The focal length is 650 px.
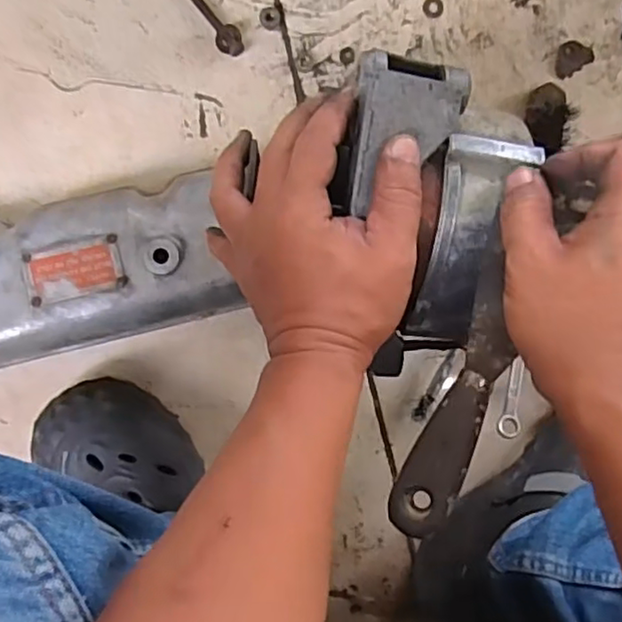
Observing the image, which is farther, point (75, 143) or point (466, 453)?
point (75, 143)

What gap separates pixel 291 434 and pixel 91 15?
16.52 inches

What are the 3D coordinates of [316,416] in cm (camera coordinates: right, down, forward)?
(0.3, 4.6, 28.0)

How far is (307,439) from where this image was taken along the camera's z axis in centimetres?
27.0

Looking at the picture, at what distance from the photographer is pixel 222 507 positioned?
24.1 cm

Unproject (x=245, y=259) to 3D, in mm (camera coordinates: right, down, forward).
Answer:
(-34, -27, 345)

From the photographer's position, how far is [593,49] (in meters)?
0.558

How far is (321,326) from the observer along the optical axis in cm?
31.2

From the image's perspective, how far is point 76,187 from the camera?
21.14 inches

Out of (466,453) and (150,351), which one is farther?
(150,351)

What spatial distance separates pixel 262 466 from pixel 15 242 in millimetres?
307

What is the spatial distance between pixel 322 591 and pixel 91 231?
323 mm

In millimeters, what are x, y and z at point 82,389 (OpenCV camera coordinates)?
(-182, 63, 522)

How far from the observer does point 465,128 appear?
13.82 inches

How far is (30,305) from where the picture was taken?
464 mm

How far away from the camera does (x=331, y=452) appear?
10.90 inches

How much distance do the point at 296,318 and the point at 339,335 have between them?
0.025 m

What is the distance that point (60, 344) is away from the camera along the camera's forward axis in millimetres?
484

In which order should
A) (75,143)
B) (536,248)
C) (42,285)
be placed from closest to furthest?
(536,248) < (42,285) < (75,143)

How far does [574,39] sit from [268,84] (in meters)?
0.266

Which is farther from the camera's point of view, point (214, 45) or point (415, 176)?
point (214, 45)

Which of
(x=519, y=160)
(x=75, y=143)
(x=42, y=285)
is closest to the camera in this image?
(x=519, y=160)

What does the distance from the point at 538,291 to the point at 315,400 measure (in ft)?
0.366
